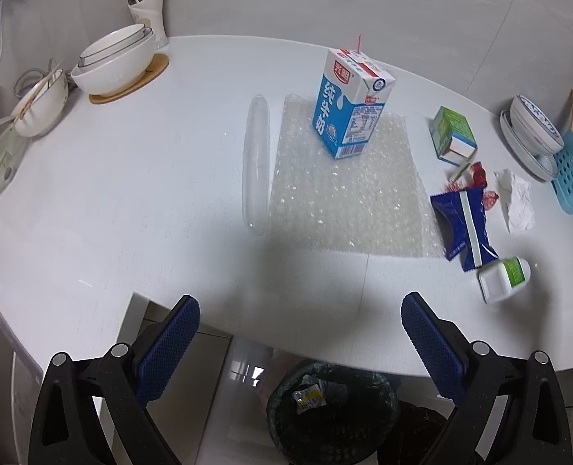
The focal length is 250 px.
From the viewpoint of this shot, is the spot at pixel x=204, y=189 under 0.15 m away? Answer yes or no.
no
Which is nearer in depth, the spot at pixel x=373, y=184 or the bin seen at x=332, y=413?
Closer: the spot at pixel x=373, y=184
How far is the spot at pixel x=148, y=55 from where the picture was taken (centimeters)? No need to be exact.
Maybe 32 cm.
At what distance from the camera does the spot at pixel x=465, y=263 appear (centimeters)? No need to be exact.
22 cm.
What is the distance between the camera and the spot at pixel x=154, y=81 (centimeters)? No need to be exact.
36 cm, roughly.
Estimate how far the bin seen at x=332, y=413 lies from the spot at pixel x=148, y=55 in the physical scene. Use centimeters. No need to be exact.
About 98 cm.
